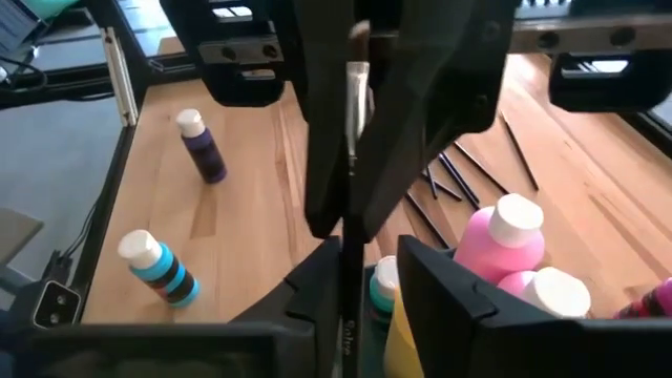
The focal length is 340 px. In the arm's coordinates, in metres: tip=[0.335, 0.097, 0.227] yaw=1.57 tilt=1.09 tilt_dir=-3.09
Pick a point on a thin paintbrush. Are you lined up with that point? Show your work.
Thin paintbrush: at (352, 305)
Going straight down, the gripper lands at: (375, 246)
Gap right in the picture ~ -0.007 m
Gap up in the picture ~ -0.021 m
Picture right, in the arm's axes = (cos(yaw), sin(yaw)) = (cos(1.57), sin(1.57)) = (0.001, 1.000)
Picture up, in the arm's axes = (-sin(yaw), cos(yaw)) = (-1.000, 0.001)
Move = gap right * picture right + gap up * picture up = -0.007 * (0.001, 1.000) + (-0.021) * (-1.000, 0.001) = (0.021, -0.007) m
New position = tip + move = (0.335, 0.097) + (0.021, -0.007) = (0.356, 0.090) m
Length of the move = sqrt(0.021**2 + (-0.007)**2) = 0.022 m
Lined up (within 0.02 m)? 0.022 >= 0.02, so no
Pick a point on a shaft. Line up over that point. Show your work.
Shaft: at (357, 88)
Going straight down, the gripper lands at: (375, 246)
Gap right in the picture ~ -0.002 m
Gap up in the picture ~ 0.023 m
Picture right, in the arm's axes = (cos(yaw), sin(yaw)) = (cos(1.57), sin(1.57)) = (0.001, 1.000)
Picture up, in the arm's axes = (-sin(yaw), cos(yaw)) = (-1.000, 0.001)
Move = gap right * picture right + gap up * picture up = -0.002 * (0.001, 1.000) + 0.023 * (-1.000, 0.001) = (-0.023, -0.002) m
New position = tip + move = (0.335, 0.097) + (-0.023, -0.002) = (0.312, 0.095) m
Length of the move = sqrt((-0.023)**2 + (-0.002)**2) = 0.023 m
Lined up before the move (within 0.02 m)? 0.023 >= 0.02, so no
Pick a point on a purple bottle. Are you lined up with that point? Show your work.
Purple bottle: at (205, 148)
Going straight down, the gripper lands at: (375, 246)
Gap right in the picture ~ -0.196 m
Gap up in the picture ~ 0.250 m
Picture right, in the arm's axes = (cos(yaw), sin(yaw)) = (cos(1.57), sin(1.57)) = (0.001, 1.000)
Picture up, in the arm's axes = (-sin(yaw), cos(yaw)) = (-1.000, 0.001)
Move = gap right * picture right + gap up * picture up = -0.196 * (0.001, 1.000) + 0.250 * (-1.000, 0.001) = (-0.250, -0.196) m
New position = tip + move = (0.335, 0.097) + (-0.250, -0.196) = (0.085, -0.099) m
Length of the move = sqrt((-0.250)**2 + (-0.196)**2) = 0.318 m
Lined up (within 0.02 m)? 0.318 >= 0.02, so no
